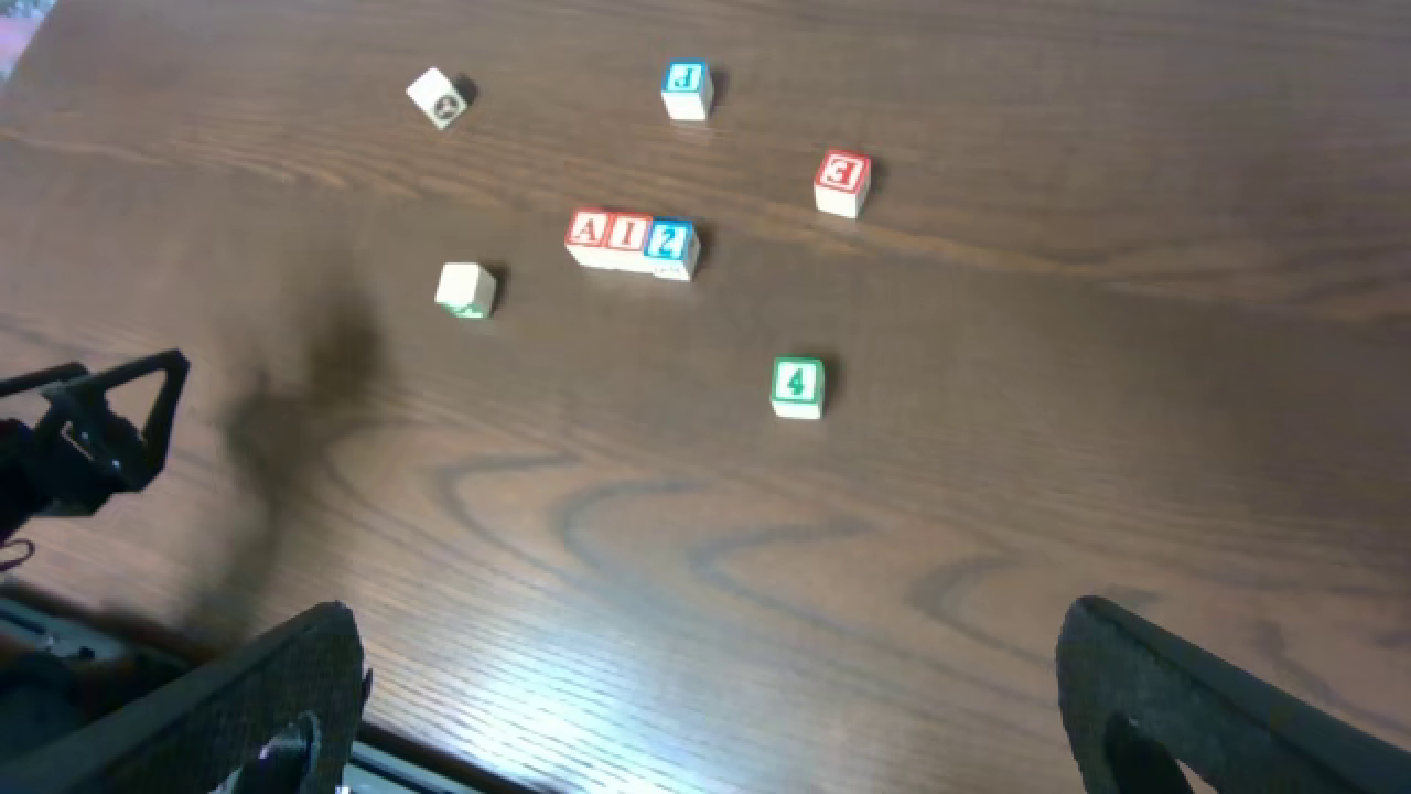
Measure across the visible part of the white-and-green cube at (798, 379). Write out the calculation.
Actual size ≈ 3.8 cm
Edges: (798, 358), (798, 417)
Apparent size = 417 - 358 = 59 px
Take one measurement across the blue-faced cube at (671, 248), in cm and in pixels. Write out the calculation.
Actual size ≈ 4.1 cm
Edges: (671, 219), (671, 279)
Apparent size = 279 - 219 = 60 px
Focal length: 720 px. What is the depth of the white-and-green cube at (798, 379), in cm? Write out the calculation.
Depth = focal length · actual size / apparent size = 720 · 3.8 / 59 = 46.4 cm
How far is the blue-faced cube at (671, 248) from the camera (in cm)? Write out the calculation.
Depth = focal length · actual size / apparent size = 720 · 4.1 / 60 = 49.2 cm
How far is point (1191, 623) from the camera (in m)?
0.381
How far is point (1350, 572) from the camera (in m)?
0.373
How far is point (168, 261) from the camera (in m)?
0.636
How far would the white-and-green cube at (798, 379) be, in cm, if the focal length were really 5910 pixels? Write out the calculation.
Depth = focal length · actual size / apparent size = 5910 · 3.8 / 59 = 380.6 cm
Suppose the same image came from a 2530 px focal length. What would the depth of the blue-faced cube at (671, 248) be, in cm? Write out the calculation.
Depth = focal length · actual size / apparent size = 2530 · 4.1 / 60 = 172.9 cm
